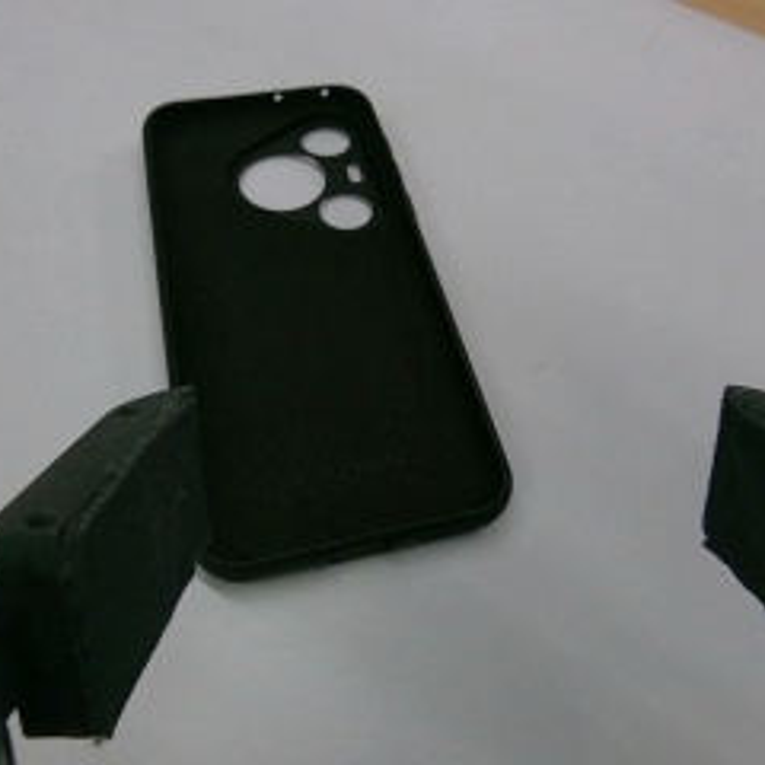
Does the case at column 355, row 463 have a width larger than 5 centimetres? Answer: Yes
Report the depth value at the case at column 355, row 463. Report lengths in centimetres. Round it. Say it as you would aloud. Answer: Eighteen centimetres
